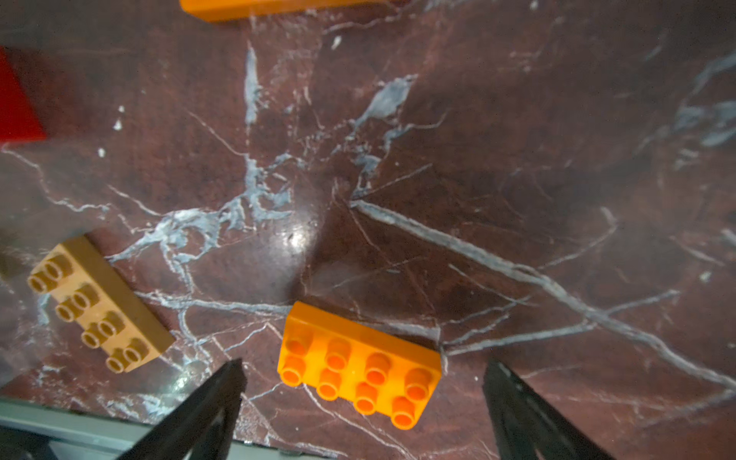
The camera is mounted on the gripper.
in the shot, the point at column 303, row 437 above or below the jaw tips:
below
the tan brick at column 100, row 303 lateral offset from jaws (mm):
124 left
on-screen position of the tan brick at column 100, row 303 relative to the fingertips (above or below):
above
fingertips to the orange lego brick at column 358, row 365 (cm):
1
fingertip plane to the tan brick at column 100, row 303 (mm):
30
